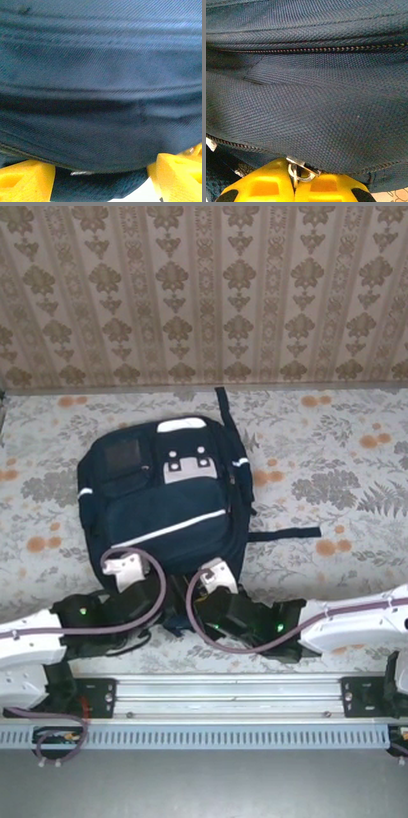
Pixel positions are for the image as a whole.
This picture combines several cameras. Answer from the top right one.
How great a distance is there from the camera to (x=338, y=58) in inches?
3.06

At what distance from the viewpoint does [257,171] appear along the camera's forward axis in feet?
0.246

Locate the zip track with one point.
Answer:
[236,145]

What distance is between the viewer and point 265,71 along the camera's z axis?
3.30 inches

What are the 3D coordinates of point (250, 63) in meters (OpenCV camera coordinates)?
(-0.029, -0.019, 0.089)

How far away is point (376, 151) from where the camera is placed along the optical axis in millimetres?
68

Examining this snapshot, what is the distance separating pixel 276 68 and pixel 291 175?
0.156 feet

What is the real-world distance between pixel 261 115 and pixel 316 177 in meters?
0.033

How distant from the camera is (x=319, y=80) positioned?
7.5 cm

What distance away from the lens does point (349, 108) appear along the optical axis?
2.68 inches

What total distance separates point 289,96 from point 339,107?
0.020 m

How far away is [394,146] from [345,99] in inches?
0.96

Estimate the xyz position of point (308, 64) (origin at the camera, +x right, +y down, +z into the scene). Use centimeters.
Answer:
(0.1, -1.6, 8.0)

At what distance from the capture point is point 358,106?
6.8 cm

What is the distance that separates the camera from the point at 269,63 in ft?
0.279

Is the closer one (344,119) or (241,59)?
(344,119)
